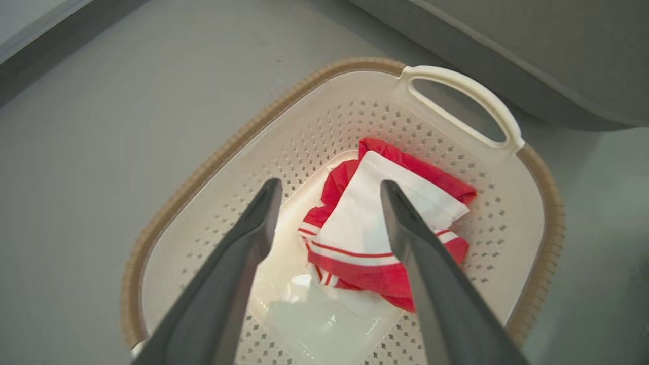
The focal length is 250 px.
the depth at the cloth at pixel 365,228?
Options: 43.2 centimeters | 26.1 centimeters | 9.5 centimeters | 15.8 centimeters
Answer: 26.1 centimeters
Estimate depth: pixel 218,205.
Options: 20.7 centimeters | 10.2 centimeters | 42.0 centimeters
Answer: 20.7 centimeters
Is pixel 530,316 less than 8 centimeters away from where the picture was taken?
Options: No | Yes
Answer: No
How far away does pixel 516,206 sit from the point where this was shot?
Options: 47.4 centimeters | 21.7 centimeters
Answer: 21.7 centimeters
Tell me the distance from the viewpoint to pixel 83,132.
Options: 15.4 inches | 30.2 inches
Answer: 15.4 inches
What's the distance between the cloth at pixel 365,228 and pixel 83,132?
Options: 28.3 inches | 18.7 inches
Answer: 18.7 inches
